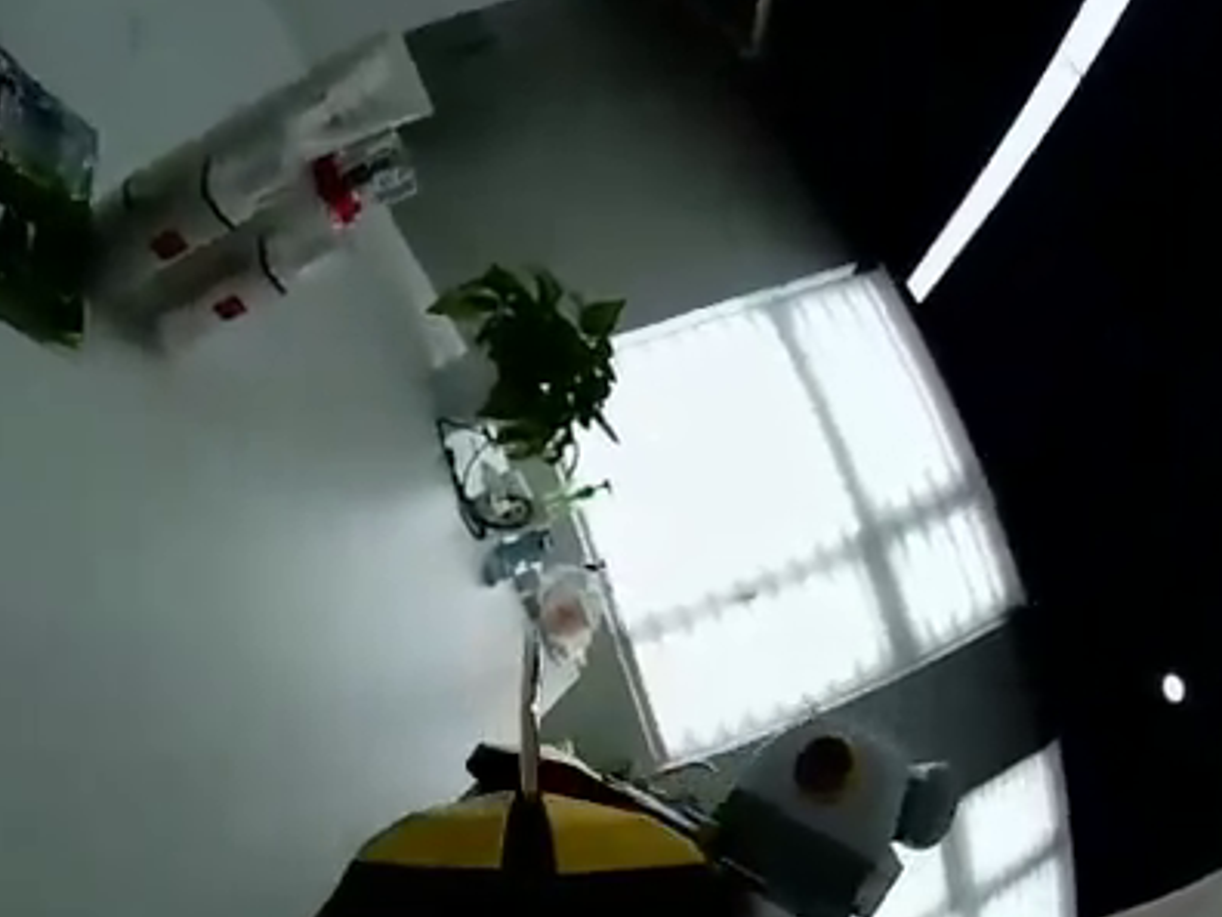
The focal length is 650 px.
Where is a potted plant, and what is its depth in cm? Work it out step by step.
Position in the image: (538, 365)
Endpoints: (509, 267), (585, 429)
Span in the image = √((585 - 509)² + (429 - 267)²) = 179 px
Actual span ≈ 34.2 cm
Depth = focal length · actual span / span in the image = 650 · 34.2 / 179 = 124.2 cm
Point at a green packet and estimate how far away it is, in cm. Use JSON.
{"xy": [1, 186], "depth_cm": 19.2}
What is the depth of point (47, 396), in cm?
21.5
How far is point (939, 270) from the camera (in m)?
1.990
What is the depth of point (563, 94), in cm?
278.7
